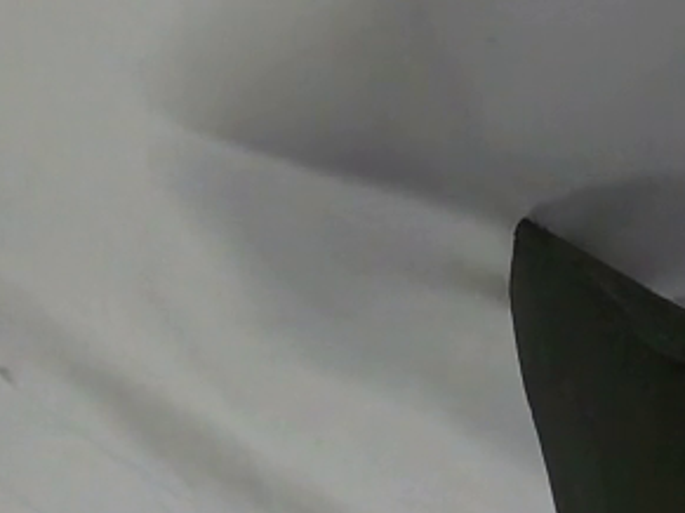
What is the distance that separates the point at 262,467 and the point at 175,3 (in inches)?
4.55

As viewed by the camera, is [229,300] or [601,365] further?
[229,300]

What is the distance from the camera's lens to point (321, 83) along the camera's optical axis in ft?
0.492

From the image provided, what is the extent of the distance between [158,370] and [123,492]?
59mm

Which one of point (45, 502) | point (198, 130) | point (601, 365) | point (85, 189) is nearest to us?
point (601, 365)

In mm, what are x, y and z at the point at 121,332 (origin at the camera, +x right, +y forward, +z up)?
(-52, 217, -18)

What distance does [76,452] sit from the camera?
0.259m

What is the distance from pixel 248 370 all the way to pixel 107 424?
0.060m

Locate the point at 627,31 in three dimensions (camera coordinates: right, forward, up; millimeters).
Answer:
(38, 124, 30)

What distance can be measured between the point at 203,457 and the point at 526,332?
0.112 m

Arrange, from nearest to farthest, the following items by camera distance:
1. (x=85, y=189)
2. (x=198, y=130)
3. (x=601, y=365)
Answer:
(x=601, y=365), (x=198, y=130), (x=85, y=189)

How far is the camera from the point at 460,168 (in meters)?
0.148

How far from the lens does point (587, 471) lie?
12.0 cm

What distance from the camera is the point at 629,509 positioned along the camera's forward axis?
0.106 m

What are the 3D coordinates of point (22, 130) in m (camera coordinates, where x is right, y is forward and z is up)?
(-0.067, 0.189, 0.026)

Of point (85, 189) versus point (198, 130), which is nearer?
point (198, 130)

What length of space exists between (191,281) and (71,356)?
5.6 cm

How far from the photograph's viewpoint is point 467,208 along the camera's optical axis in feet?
0.502

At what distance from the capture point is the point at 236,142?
0.543 feet

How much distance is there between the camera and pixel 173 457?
0.237 meters

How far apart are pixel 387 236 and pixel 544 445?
45mm

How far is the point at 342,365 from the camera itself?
189 millimetres
